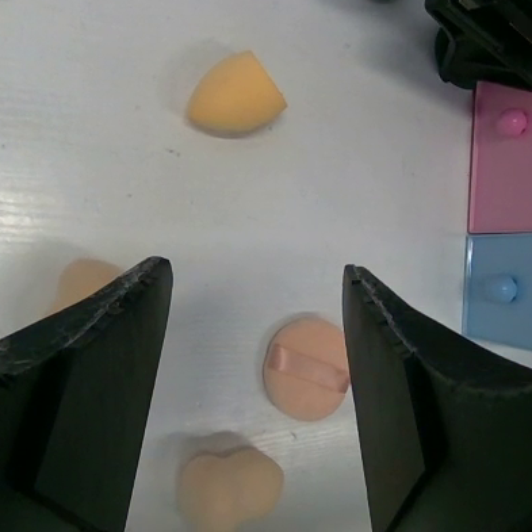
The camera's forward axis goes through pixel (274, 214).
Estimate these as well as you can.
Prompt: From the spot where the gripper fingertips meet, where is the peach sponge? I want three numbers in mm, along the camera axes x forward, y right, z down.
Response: (110, -15, 117)

